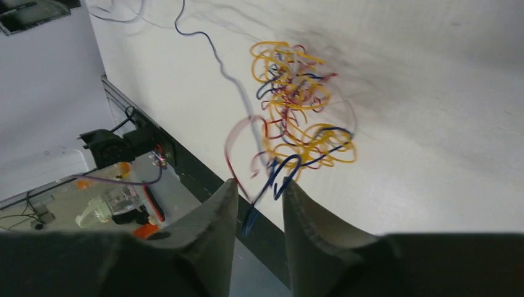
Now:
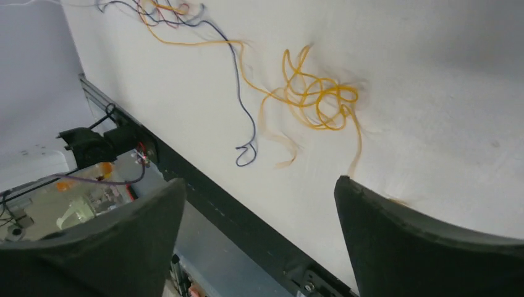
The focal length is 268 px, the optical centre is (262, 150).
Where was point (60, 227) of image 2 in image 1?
[79, 224]
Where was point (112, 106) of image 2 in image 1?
[132, 107]
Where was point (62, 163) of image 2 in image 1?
[81, 161]
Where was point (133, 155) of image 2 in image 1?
[151, 157]
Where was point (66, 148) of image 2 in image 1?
[84, 147]
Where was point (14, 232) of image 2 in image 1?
[36, 227]
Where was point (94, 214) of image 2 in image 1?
[112, 213]
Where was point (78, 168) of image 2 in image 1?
[98, 168]
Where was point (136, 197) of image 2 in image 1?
[152, 197]
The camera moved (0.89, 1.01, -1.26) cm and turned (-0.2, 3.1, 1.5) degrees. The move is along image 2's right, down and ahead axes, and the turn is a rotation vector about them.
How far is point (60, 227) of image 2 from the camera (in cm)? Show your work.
In image 1: (79, 224)
Lens distortion: small
Without the rotation = (79, 224) rotated by (0.2, -3.1, -1.5) degrees = (59, 231)
Disparity in y = 231 - 227 = 4 px, too small to triangulate
Depth by eye ≈ 83.0 cm
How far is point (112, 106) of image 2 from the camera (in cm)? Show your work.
In image 1: (132, 107)
Lens distortion: small
Without the rotation = (132, 107) rotated by (0.2, -3.1, -1.5) degrees = (112, 109)
Disparity in y = 109 - 106 = 3 px, too small to triangulate
Depth by eye ≈ 67.7 cm
